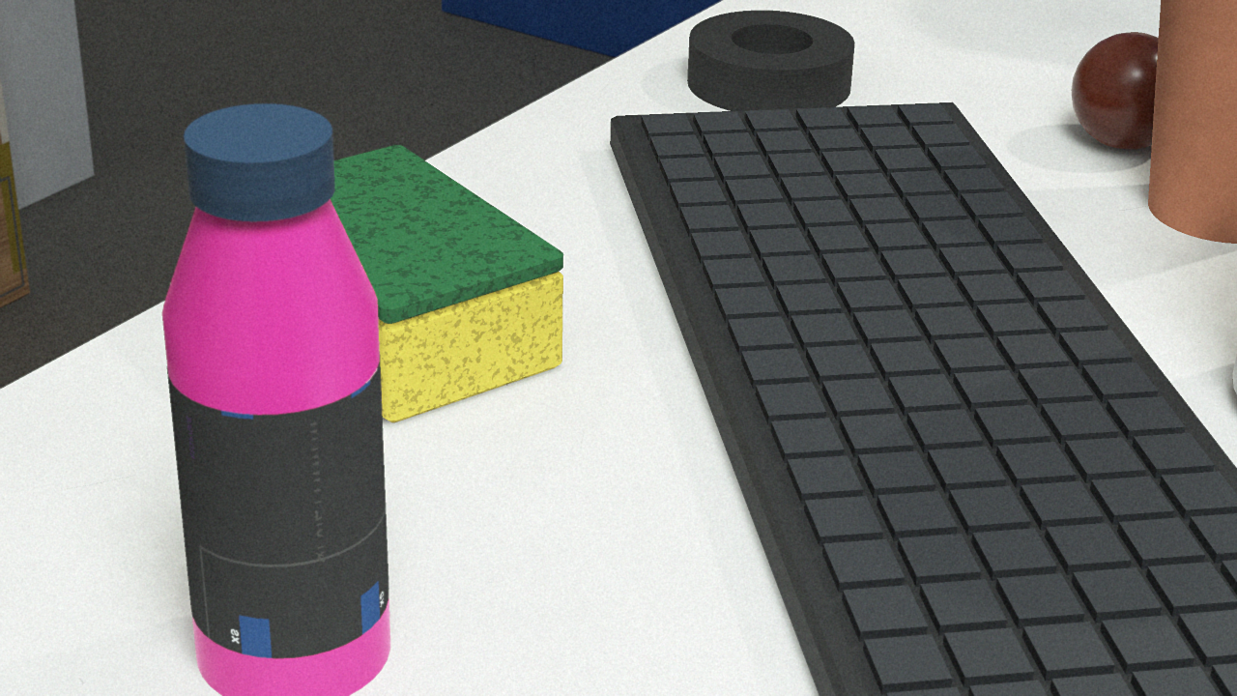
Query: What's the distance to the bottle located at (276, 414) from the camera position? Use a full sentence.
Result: From where the picture was taken, the bottle located at (276, 414) is about 0.42 m away.
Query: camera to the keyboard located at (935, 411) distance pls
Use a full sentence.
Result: The range from the camera to the keyboard located at (935, 411) is 0.55 m.
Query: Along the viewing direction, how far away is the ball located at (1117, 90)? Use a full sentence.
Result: Measured from the camera, the ball located at (1117, 90) is 0.72 m away.
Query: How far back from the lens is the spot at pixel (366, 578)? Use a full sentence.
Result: The camera's distance to the spot at pixel (366, 578) comes out to 0.45 m.
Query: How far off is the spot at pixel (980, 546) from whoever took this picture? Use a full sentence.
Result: Along the camera's viewing axis, the spot at pixel (980, 546) is 0.49 m out.
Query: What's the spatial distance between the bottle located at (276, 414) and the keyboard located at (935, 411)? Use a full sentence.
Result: As the crow flies, the bottle located at (276, 414) to the keyboard located at (935, 411) is 0.20 m.
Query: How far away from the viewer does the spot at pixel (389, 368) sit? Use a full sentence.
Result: From the viewpoint of this photo, the spot at pixel (389, 368) is 0.55 m away.
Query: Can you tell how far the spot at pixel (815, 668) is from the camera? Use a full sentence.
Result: The spot at pixel (815, 668) is at a depth of 0.47 m.
